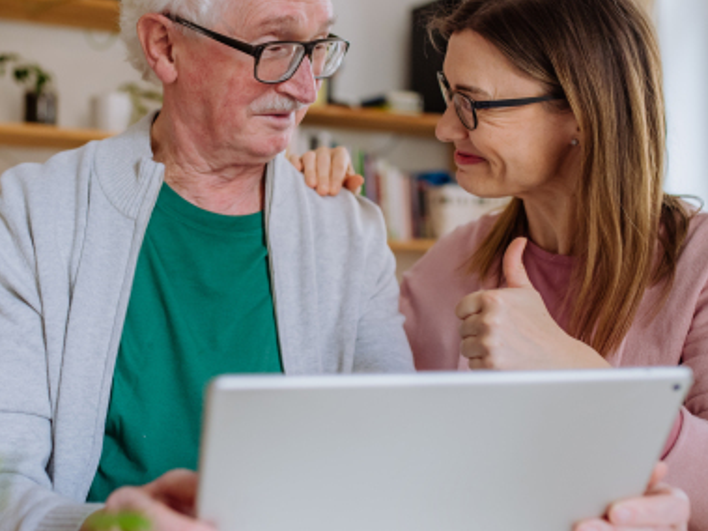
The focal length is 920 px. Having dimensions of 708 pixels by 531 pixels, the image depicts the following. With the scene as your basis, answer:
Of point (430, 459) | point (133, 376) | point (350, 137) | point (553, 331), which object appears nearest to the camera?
point (430, 459)

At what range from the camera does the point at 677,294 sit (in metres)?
1.28

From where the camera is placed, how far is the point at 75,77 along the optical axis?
3308 millimetres

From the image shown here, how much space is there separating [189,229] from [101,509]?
1.85 ft

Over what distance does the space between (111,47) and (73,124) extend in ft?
1.05

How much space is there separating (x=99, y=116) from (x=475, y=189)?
2017 millimetres

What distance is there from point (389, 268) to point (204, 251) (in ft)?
1.04

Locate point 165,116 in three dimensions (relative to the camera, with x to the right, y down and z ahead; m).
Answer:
(-0.29, -0.23, 1.41)

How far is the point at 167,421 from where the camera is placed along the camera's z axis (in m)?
1.24

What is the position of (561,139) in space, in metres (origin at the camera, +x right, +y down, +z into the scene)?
(0.32, -0.19, 1.40)

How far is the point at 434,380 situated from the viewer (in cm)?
62

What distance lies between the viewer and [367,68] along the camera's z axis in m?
3.93

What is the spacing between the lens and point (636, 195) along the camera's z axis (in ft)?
4.40

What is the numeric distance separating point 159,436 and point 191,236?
0.29 m

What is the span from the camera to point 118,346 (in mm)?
1225

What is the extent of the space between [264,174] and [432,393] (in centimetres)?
87

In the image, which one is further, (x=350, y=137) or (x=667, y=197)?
(x=350, y=137)

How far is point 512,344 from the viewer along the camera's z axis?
1.04 meters

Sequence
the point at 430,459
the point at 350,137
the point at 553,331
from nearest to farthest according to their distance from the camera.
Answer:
1. the point at 430,459
2. the point at 553,331
3. the point at 350,137

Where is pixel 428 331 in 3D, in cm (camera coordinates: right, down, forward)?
(13, 11, 159)

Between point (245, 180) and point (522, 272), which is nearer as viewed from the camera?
point (522, 272)

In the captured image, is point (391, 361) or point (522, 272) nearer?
point (522, 272)

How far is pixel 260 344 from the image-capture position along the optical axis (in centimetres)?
133
